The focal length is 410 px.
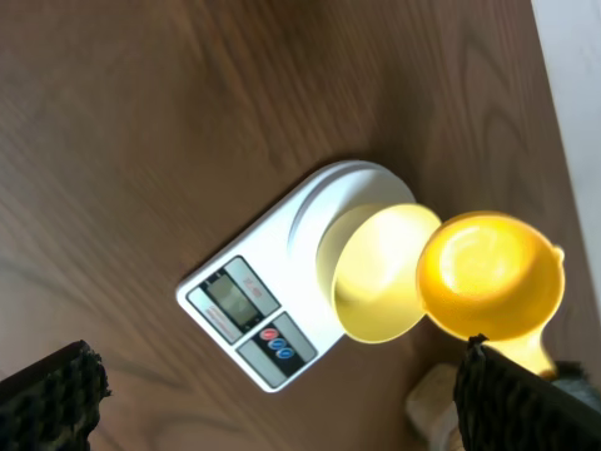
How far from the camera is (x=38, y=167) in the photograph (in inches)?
10.06

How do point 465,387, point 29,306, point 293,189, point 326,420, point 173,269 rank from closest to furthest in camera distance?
point 465,387, point 29,306, point 173,269, point 293,189, point 326,420

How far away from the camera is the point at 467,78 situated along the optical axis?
16.94 inches

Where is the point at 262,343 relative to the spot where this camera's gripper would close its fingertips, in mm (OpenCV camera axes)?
(-29, 71, 264)

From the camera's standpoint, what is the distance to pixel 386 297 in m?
0.376

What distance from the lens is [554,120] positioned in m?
0.526

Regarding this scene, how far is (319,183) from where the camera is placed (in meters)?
0.342

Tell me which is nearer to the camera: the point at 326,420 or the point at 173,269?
the point at 173,269

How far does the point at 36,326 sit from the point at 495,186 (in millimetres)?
490

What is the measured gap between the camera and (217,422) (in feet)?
1.236

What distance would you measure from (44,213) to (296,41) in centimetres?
22.6

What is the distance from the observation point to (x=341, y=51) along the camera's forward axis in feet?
1.140

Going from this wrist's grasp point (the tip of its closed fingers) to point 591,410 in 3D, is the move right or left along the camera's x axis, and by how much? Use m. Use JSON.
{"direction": "right", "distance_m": 0.053}

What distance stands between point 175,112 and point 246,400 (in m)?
0.271

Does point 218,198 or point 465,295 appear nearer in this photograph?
point 465,295

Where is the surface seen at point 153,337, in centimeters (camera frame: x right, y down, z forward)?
(-12.0, 9.1, 32.4)

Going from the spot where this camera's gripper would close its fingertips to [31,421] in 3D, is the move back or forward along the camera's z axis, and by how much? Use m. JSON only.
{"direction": "back", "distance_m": 0.020}

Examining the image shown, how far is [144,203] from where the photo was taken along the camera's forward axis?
0.969 feet

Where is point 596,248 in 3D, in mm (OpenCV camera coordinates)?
(453, 36, 639)

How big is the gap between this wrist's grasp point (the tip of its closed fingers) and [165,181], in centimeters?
23.5

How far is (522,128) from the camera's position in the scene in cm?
49.7

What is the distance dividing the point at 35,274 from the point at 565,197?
2.108ft

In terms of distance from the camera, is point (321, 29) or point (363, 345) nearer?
point (321, 29)

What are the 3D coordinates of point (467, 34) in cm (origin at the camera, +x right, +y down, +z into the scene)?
(16.8, -19.2, 41.5)

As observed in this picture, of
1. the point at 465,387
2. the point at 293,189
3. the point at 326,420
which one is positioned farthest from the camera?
the point at 326,420

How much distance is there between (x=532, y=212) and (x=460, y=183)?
0.161 metres

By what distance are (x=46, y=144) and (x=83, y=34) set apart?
2.91 inches
